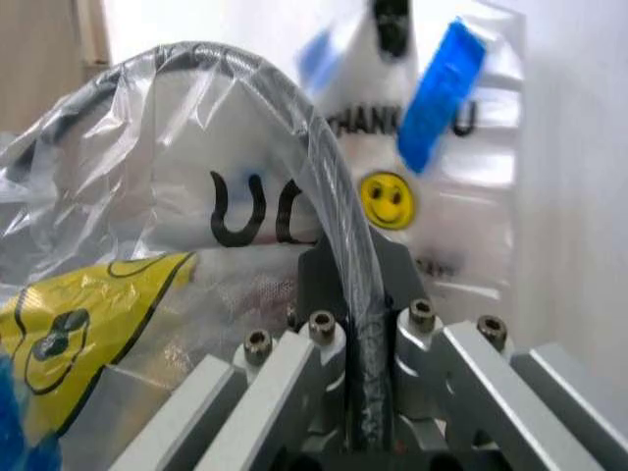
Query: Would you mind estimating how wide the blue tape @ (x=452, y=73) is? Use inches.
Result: 1.9 in.
